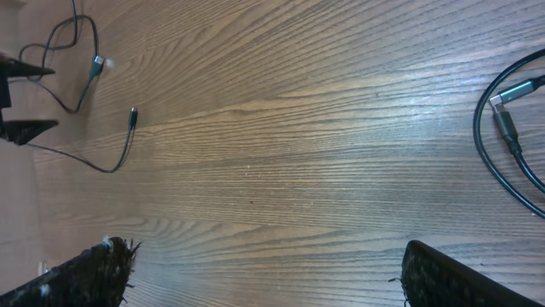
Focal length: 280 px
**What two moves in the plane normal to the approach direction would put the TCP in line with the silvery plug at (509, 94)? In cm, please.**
right 19.5 cm, up 2.1 cm

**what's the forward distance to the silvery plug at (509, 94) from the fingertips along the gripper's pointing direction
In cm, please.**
15.3 cm

